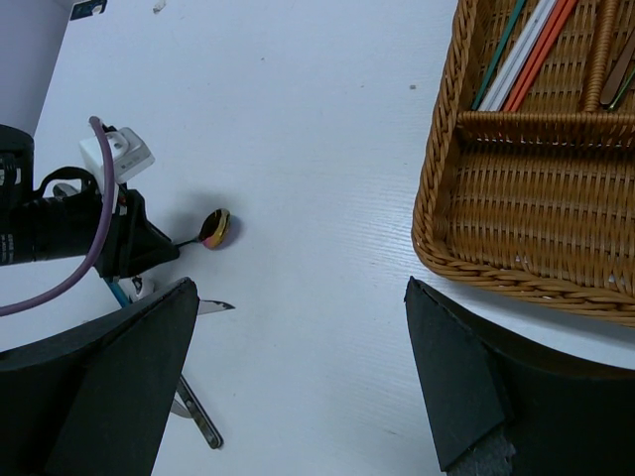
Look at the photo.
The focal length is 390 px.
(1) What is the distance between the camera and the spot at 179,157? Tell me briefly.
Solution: Roughly 524 mm from the viewpoint.
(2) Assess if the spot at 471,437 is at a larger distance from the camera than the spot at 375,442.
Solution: No.
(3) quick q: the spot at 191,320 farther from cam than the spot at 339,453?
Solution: No.
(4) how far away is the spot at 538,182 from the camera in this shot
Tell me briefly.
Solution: Somewhere near 316 mm.
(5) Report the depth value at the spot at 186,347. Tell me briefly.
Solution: Looks like 137 mm.
